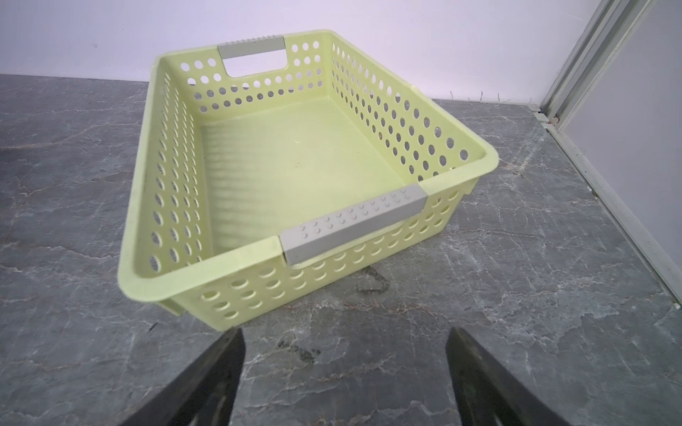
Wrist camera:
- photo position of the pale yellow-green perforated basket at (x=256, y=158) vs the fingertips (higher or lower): Higher
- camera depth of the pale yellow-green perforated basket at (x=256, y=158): 27.3 cm
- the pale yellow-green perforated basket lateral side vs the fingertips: Left
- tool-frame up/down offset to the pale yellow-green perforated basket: 0.9 cm up
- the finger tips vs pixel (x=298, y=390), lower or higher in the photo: Higher
